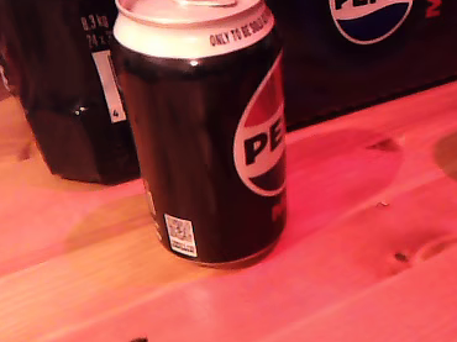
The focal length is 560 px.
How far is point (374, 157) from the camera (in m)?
0.325
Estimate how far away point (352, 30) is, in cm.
32.7
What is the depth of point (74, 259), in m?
0.265
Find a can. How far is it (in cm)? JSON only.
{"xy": [197, 45], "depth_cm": 18.9}
